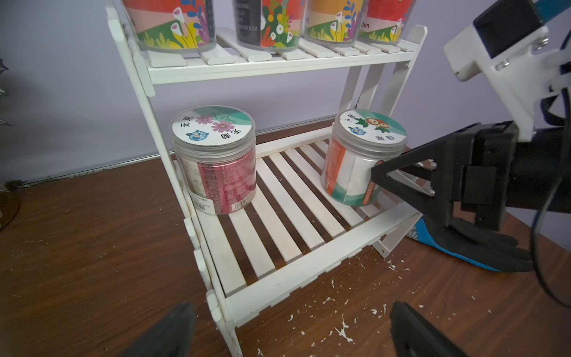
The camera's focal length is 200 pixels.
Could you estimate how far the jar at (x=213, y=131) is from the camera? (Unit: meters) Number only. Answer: 0.190
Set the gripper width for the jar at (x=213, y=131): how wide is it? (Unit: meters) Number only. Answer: 0.074
